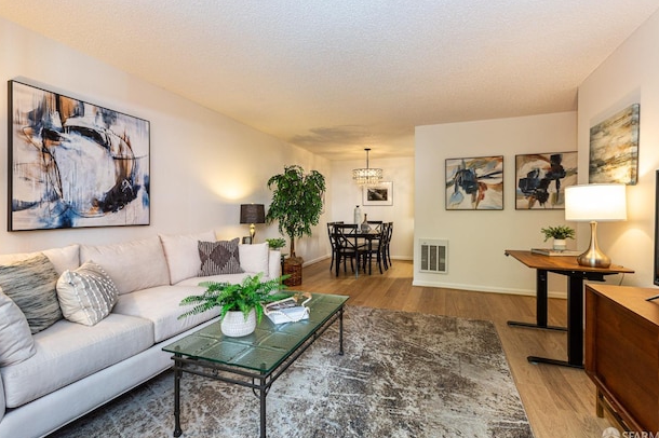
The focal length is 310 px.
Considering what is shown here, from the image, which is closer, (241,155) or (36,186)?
(36,186)

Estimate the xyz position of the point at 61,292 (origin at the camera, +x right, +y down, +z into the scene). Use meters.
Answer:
(-1.59, 0.44, 1.84)

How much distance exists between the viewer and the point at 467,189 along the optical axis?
4474 mm

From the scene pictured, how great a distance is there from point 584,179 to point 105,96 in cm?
452

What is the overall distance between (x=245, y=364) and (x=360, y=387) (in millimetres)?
914

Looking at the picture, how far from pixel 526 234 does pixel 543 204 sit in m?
0.46

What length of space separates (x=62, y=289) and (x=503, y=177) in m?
4.82

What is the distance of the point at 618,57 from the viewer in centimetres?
241

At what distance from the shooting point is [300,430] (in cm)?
161

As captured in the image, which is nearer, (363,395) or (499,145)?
(363,395)

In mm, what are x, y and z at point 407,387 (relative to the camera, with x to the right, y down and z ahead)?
(507, 1095, 2010)

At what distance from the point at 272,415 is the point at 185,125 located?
3.14 m

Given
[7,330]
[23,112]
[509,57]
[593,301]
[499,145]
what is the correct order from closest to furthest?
[7,330]
[593,301]
[23,112]
[509,57]
[499,145]

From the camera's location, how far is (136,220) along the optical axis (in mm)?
2996

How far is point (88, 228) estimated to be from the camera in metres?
2.61

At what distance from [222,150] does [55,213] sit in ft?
6.80

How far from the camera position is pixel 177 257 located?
301 cm

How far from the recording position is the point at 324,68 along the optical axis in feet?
9.01

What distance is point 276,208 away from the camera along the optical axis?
4.72 m

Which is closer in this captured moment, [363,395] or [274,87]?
[363,395]

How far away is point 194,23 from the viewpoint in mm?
2095

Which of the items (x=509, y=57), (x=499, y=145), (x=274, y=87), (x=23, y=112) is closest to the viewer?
(x=23, y=112)

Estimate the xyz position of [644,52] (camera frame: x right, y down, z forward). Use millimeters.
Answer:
(2135, -1132, 2086)
